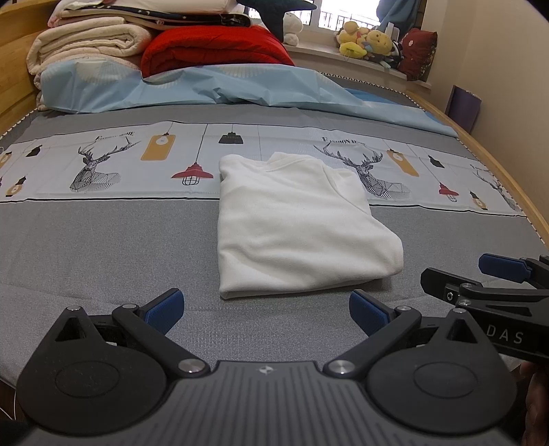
> Which is closer to the camera if you compare the point at (358, 50) and the point at (320, 116)?
point at (320, 116)
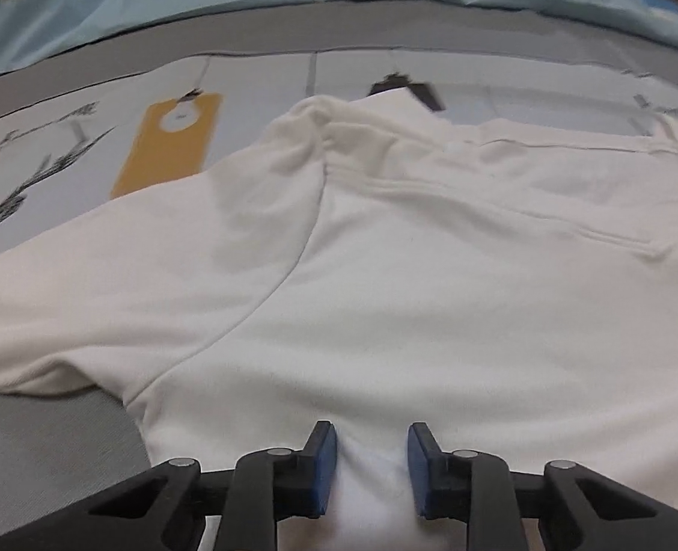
> Which is closer to the camera if you compare the point at (308, 164) and the point at (550, 479)?
point at (550, 479)
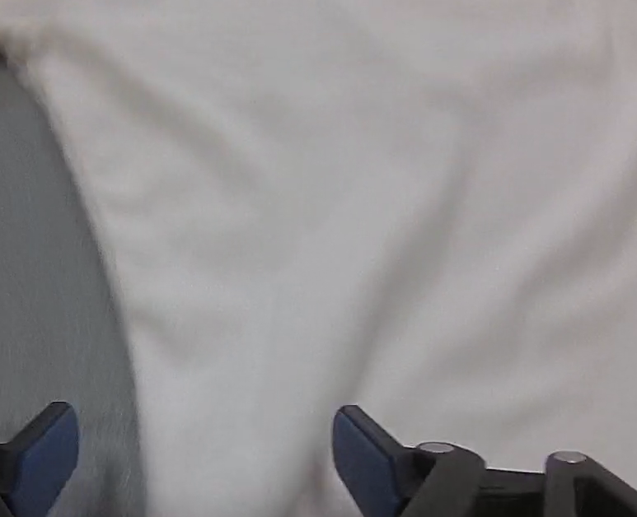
> Which is closer to the camera if you compare the point at (474, 206) and the point at (503, 19)?
point at (474, 206)
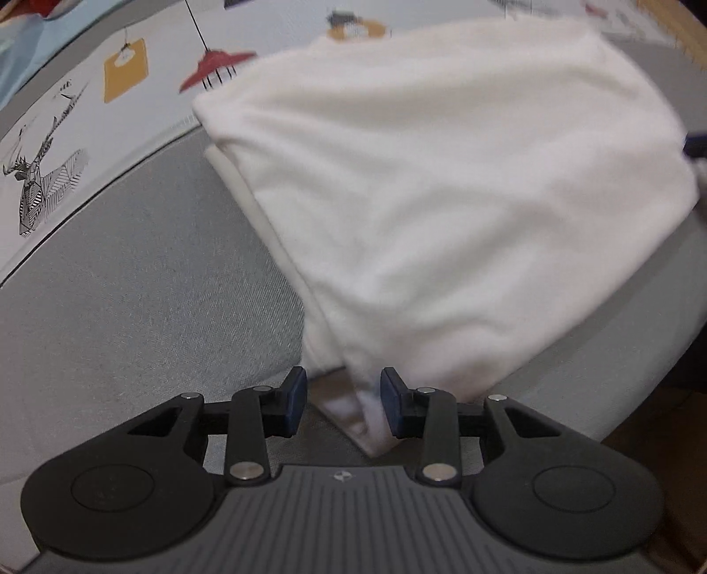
> Which is closer to the camera if you compare the point at (227, 245) and the point at (318, 360)?
point at (318, 360)
